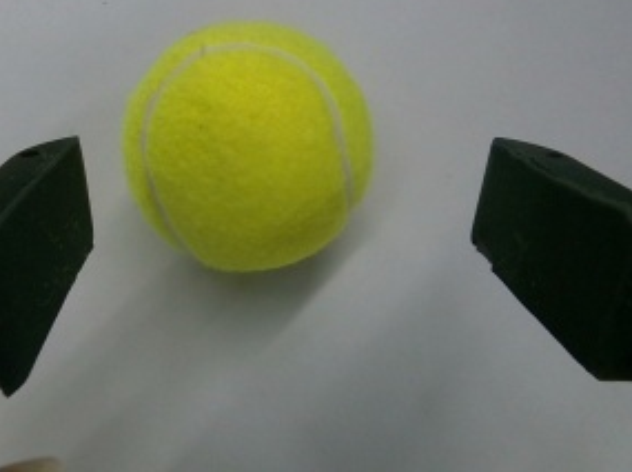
Tell me if the tennis ball located at 247,145 would slide into a 15 centimetres opening without touching the sides. Yes.
What's the camera depth reading for the tennis ball located at 247,145? 10.2 centimetres.
